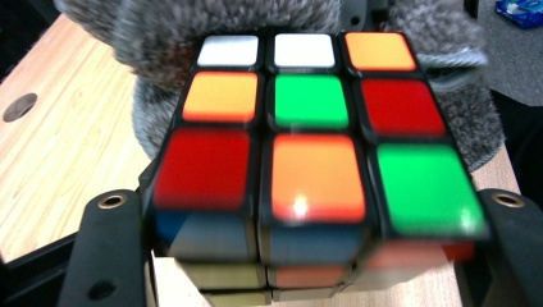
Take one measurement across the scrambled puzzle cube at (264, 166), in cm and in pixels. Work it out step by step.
True size ≈ 7.0 cm
Opposite edges: (154, 179), (455, 146)
Size in the image = √((455 − 154)² + (179 − 146)²) = 303 px
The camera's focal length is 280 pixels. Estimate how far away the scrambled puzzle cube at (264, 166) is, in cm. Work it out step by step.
Distance = focal length × true size ÷ size in the image = 280 × 7.0 ÷ 303 = 6.5 cm
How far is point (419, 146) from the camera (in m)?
0.065
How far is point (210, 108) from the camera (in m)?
0.073
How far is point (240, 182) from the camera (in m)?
0.062
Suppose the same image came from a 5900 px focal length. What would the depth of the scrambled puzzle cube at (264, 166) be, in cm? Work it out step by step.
Distance = focal length × true size ÷ size in the image = 5900 × 7.0 ÷ 303 = 136.3 cm
